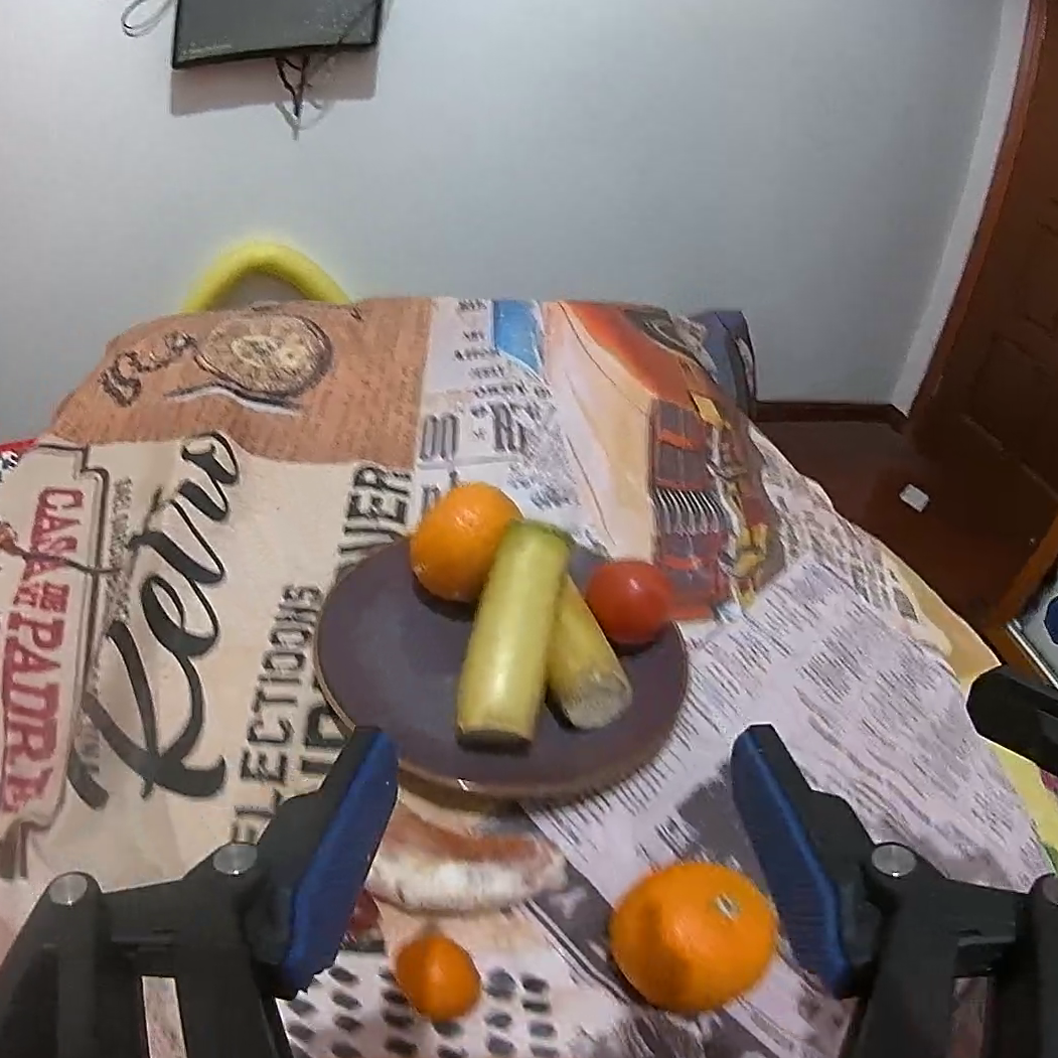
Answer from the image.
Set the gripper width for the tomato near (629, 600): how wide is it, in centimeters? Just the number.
4.5

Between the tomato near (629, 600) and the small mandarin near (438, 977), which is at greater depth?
tomato

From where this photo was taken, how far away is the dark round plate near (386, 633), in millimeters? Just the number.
316

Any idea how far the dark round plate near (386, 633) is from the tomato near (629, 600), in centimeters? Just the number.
13.0

